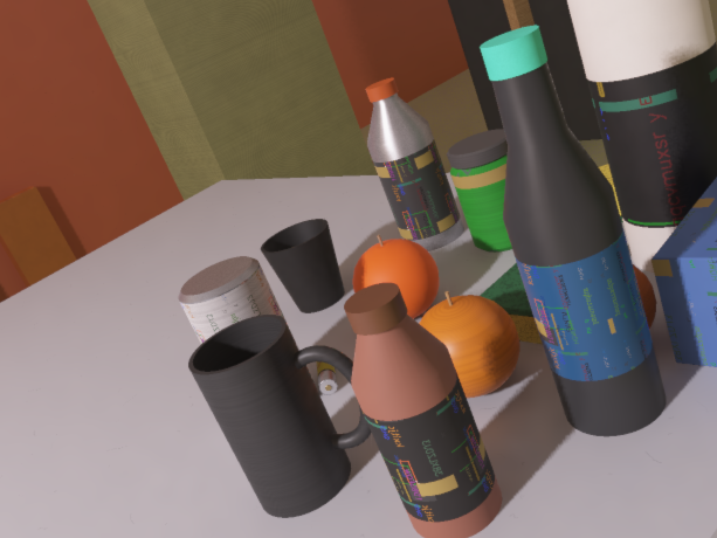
the depth at the bottle near (420, 419) in cm? Just the number.
Answer:
37.9
I wonder if the mug near (276, 413) is further away from the camera than the jar near (482, 186).
Answer:
no
Give me the range from the camera to the point at (292, 11). Answer in cm. Just the number.
Answer:
186.5
What distance separates the point at (677, 91) from the camera in cm? Just the number.
Answer:
50.9
Checking: how far is the point at (500, 184) from my camera right now in cm? Just the number.
Answer:
68.4
Quick one: depth of the point at (659, 379) in cm? Just the number.
Answer:
43.9
Find the distance between the point at (416, 116) and the camera. Answer in cm. Just the number.
Answer:
75.0
